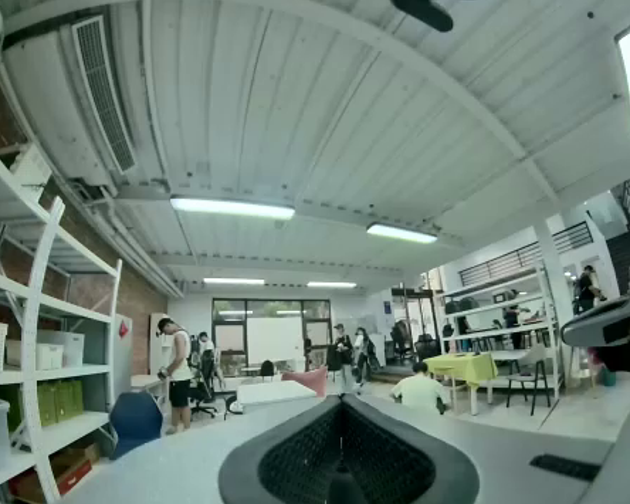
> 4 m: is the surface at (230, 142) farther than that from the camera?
No
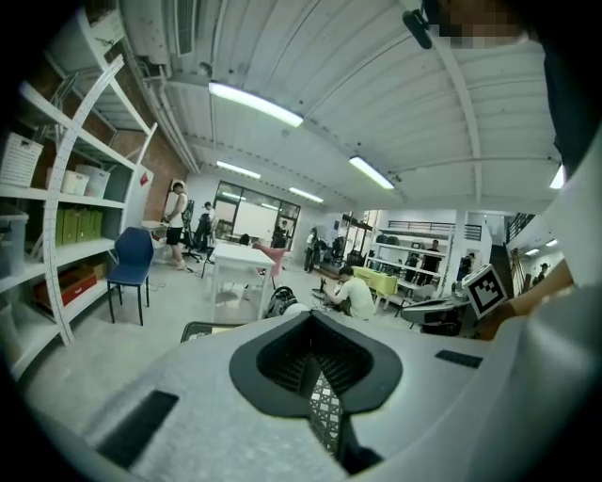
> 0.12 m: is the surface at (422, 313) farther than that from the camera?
Yes
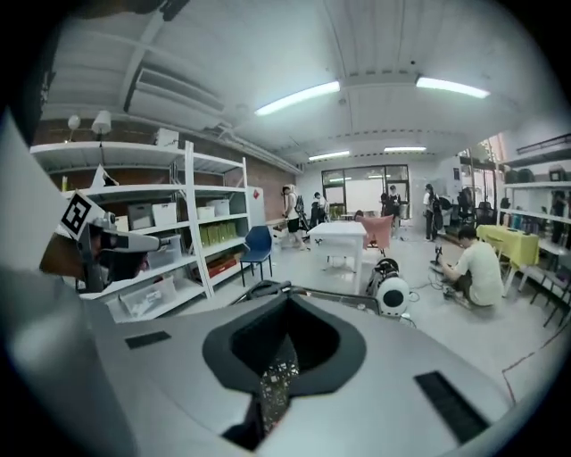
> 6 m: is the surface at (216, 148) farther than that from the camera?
No
